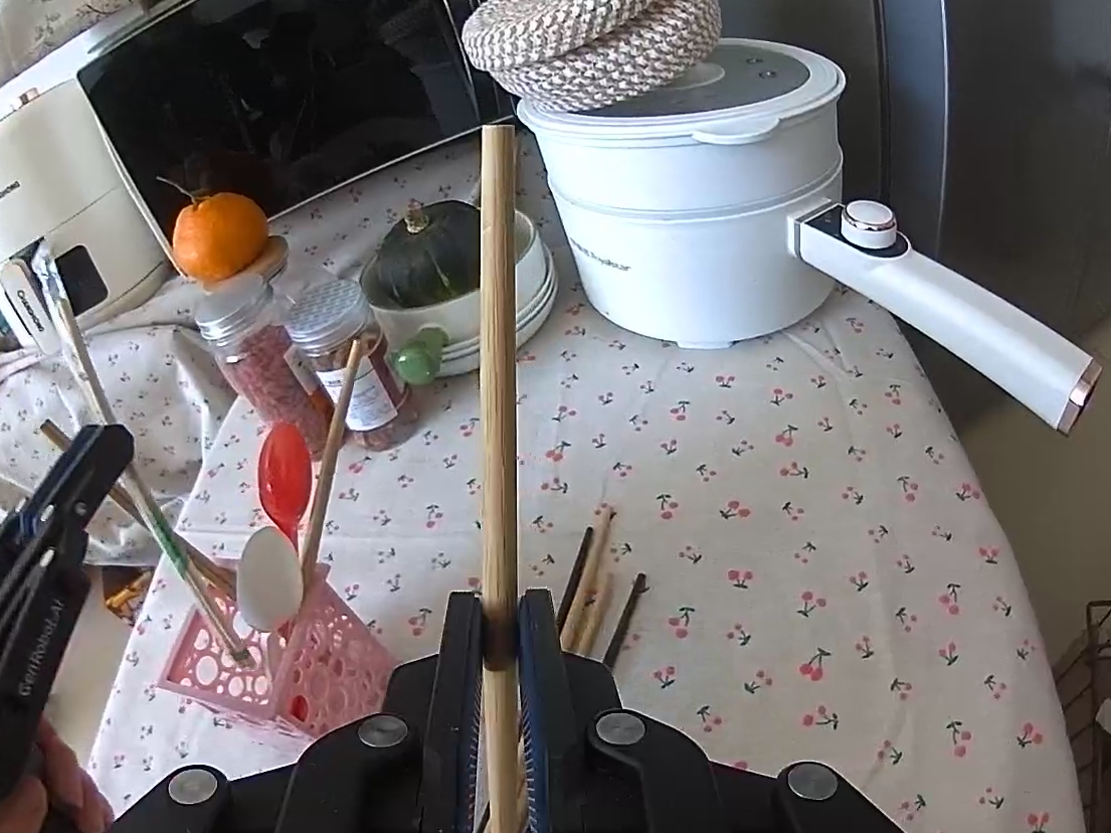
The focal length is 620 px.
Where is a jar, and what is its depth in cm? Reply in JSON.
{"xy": [334, 314], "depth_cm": 38.3}
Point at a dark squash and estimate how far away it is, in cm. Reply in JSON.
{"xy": [428, 260], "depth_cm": 44.5}
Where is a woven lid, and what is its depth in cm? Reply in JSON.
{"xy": [551, 10], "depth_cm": 27.8}
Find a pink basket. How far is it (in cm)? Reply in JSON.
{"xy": [317, 677], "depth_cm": 25.7}
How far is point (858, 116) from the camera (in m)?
0.418
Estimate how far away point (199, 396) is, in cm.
62.7
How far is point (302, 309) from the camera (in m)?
0.401
